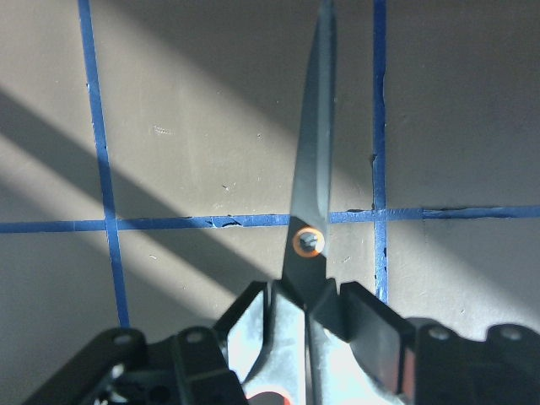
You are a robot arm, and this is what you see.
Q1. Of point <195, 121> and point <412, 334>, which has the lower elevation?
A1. It's point <195, 121>.

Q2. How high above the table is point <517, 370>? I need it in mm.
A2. Its height is 243 millimetres.

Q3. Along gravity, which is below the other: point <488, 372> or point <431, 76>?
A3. It's point <431, 76>.

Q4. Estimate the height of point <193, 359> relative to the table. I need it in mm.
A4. It's 248 millimetres up.

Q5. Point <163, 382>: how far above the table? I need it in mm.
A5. Its height is 245 millimetres.

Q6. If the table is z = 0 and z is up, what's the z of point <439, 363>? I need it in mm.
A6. Its height is 248 millimetres.

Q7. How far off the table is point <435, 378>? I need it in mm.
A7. Its height is 253 millimetres.

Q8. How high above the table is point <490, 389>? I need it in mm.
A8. Its height is 247 millimetres.

